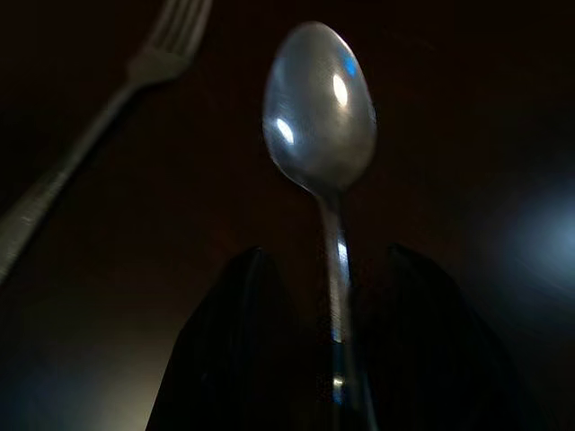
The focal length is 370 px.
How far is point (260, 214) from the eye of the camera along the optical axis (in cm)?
12.3

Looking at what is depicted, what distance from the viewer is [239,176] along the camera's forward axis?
0.129 m

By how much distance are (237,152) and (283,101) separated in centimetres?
2.6

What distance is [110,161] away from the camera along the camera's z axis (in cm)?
13.1

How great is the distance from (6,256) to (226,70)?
0.101 meters

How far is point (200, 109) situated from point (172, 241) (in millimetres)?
52

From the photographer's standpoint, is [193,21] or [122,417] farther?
[193,21]

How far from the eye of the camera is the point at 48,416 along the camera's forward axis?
103 mm

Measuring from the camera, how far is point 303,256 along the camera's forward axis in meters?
0.114

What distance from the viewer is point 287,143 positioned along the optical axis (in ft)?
0.378

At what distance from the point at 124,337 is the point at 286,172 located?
7.1cm

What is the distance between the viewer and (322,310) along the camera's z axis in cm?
10.5

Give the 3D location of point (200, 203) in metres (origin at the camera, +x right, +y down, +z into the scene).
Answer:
(-0.030, -0.002, 0.125)

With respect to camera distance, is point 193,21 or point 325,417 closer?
point 325,417

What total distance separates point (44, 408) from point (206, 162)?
0.088 m

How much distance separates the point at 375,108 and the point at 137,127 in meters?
0.089

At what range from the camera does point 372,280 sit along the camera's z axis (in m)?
0.102

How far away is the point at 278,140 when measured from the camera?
0.383 ft

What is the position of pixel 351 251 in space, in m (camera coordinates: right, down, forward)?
(0.020, 0.013, 0.113)

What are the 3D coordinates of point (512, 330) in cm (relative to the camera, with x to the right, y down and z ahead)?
(6.5, 3.5, 10.5)
